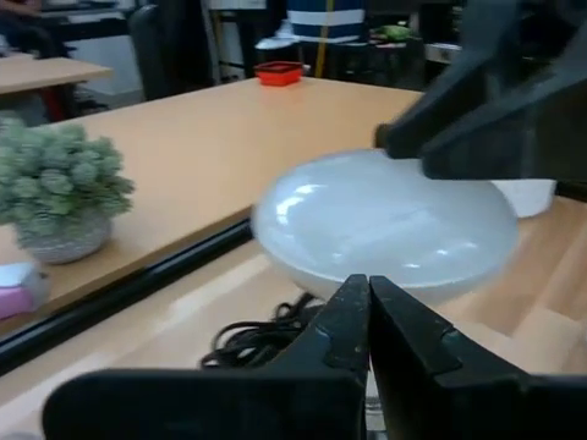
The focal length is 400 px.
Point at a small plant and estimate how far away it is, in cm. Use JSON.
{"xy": [48, 181], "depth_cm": 35.6}
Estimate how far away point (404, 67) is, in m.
2.06
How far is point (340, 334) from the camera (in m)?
0.07
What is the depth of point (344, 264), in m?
0.14
